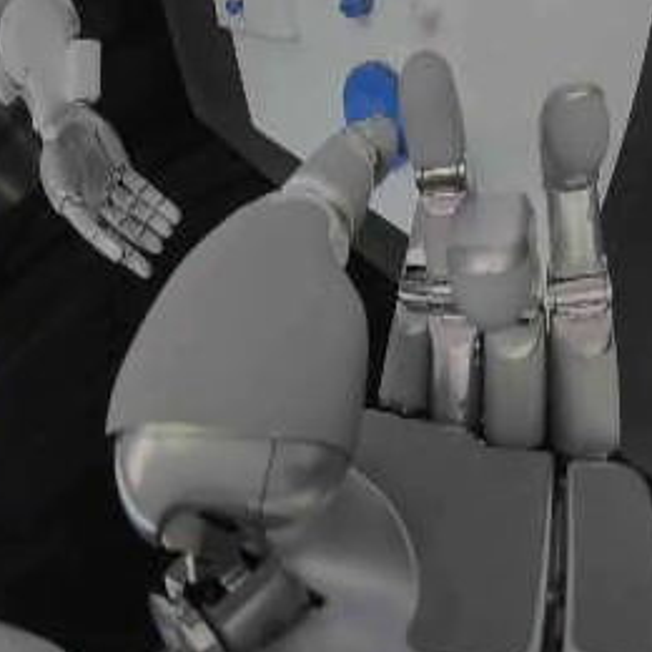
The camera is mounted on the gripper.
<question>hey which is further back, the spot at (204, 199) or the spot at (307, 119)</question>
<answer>The spot at (204, 199).</answer>
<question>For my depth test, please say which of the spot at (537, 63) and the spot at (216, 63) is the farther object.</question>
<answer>The spot at (216, 63).</answer>
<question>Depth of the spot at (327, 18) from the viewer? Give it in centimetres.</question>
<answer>19.0 cm.</answer>
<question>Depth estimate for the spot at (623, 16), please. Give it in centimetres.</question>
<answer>7.0 cm.</answer>
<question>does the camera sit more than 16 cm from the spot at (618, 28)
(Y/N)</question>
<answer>N.</answer>
